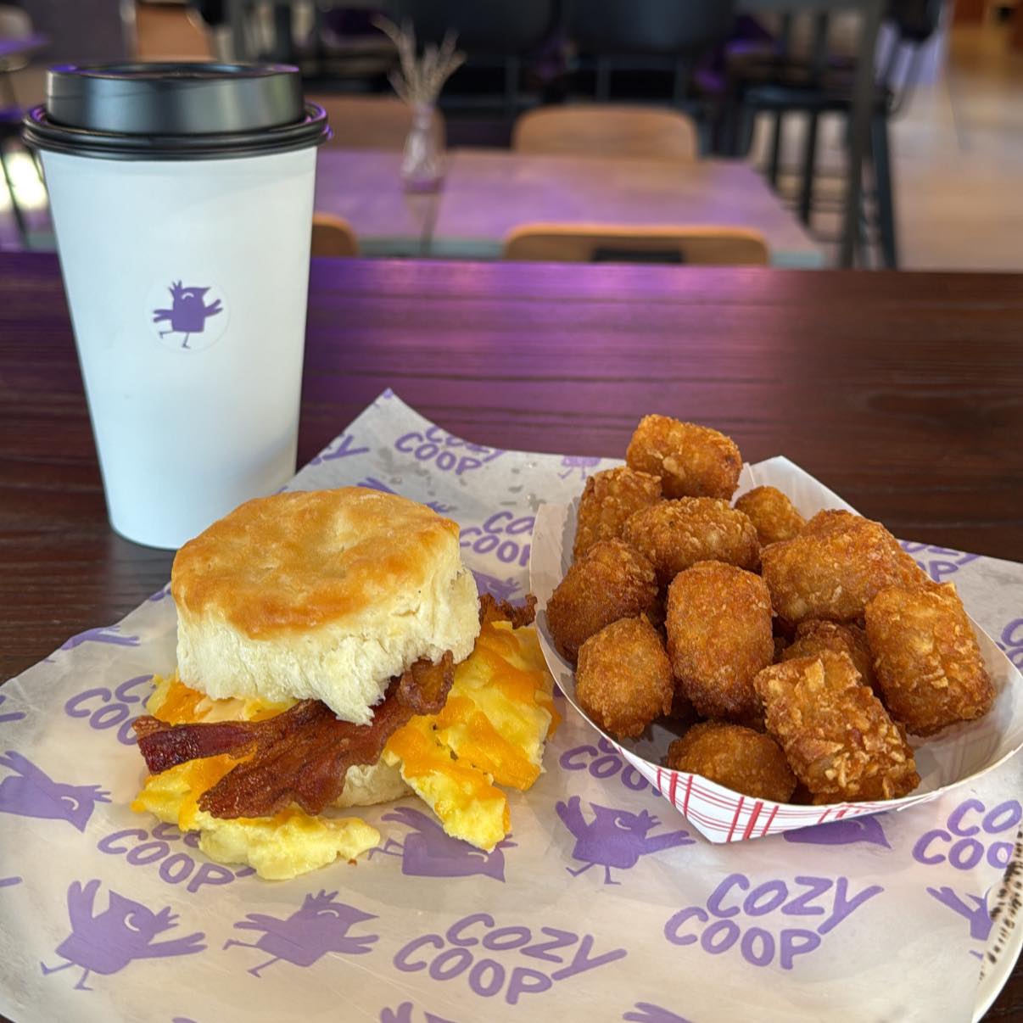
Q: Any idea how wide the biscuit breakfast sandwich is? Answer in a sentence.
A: A grasp on the biscuit breakfast sandwich requires a jaw opening of about 10.6 cm.
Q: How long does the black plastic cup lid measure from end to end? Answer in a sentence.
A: At full length, the black plastic cup lid measures close to 8.4 cm.
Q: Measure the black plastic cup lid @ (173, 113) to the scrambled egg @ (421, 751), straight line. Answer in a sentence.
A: A string stretched from the black plastic cup lid @ (173, 113) to the scrambled egg @ (421, 751) would measure 18.9 cm.
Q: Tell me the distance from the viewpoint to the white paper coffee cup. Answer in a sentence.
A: The white paper coffee cup sits 48.9 cm from the camera.
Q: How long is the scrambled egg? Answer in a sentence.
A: Along its longest axis, the scrambled egg measures 11.2 cm.
